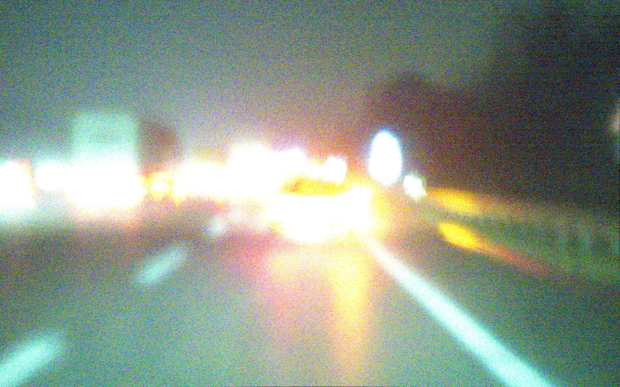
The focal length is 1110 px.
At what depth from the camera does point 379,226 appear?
66.6 feet

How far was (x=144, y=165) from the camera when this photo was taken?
44.5 metres

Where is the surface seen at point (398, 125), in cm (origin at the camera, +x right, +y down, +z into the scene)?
(649, -458, 7961)

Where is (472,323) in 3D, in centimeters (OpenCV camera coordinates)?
(171, 138, 1143)

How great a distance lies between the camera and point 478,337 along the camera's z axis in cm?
1043

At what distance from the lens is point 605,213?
57.7 ft

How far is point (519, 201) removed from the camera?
134ft

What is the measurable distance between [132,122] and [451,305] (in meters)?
32.9

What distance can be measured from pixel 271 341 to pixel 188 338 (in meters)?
0.78

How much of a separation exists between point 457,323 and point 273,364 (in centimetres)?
300

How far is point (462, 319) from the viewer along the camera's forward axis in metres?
11.7

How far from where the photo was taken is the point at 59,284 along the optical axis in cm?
1523

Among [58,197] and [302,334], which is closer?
[302,334]

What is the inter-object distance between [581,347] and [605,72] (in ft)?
28.2

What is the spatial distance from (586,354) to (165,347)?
12.2 ft

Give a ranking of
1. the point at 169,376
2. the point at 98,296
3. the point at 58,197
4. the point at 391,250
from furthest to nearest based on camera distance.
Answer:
the point at 58,197 → the point at 391,250 → the point at 98,296 → the point at 169,376

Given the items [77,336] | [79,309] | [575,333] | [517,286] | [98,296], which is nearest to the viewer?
[77,336]

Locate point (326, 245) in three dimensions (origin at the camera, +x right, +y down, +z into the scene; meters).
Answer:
(0.35, 1.03, 20.41)

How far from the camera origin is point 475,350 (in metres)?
10.1

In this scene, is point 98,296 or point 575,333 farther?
point 98,296

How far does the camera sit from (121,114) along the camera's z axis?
146 ft

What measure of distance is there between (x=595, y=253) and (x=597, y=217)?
2616 mm

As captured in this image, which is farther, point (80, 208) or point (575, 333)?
point (80, 208)
